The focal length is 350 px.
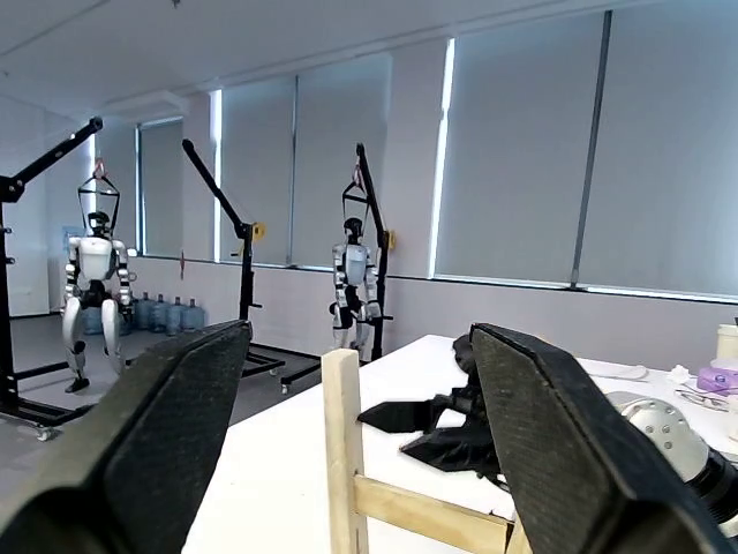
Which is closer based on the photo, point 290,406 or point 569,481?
point 569,481

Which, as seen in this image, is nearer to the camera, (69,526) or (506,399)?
(69,526)

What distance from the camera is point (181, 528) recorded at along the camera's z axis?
66mm

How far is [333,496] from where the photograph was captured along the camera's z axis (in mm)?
268

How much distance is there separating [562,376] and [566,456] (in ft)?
0.05

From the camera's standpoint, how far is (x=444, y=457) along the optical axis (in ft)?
0.76

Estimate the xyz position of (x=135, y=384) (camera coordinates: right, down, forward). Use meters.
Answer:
(-0.041, 0.014, 0.061)

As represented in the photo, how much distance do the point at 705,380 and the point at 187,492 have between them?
132.5 cm

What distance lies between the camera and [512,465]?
74 mm

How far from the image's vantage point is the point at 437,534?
0.24 meters

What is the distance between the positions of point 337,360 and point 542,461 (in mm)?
203

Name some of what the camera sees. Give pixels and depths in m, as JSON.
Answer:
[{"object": "crossbar", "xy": [427, 514], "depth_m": 0.244}]

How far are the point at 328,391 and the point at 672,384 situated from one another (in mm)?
1210

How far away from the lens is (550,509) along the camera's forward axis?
6.0cm

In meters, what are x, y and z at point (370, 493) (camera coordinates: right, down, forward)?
(0.002, 0.142, 0.262)

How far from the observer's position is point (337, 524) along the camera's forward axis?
26.9 cm

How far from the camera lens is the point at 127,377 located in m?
0.06

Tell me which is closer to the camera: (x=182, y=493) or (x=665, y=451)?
(x=182, y=493)
